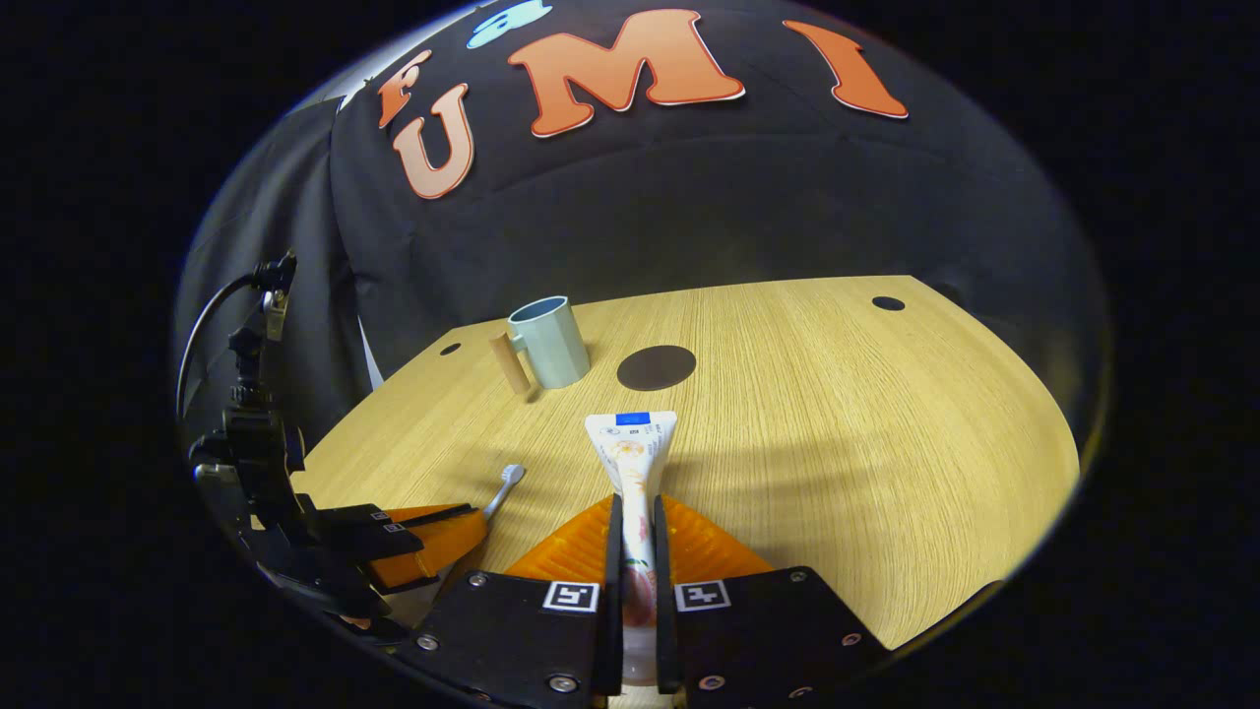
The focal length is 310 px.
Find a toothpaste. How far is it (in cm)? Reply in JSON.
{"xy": [632, 436], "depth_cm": 15.6}
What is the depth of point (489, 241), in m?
0.556
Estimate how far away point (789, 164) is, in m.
0.336
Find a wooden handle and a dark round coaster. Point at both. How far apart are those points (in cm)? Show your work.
Wooden handle: at (500, 343), depth: about 30.4 cm
Dark round coaster: at (658, 365), depth: about 35.4 cm
Offset in the image plane: about 16.7 cm
Depth offset = 35.4 - 30.4 = 5.0 cm
Distance = sqrt(offset in the image plane^2 + depth offset^2) = sqrt(16.7^2 + 5.0^2) = 17.4 cm
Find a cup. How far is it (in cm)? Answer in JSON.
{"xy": [544, 336], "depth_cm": 32.6}
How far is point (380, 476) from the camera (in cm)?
27.6
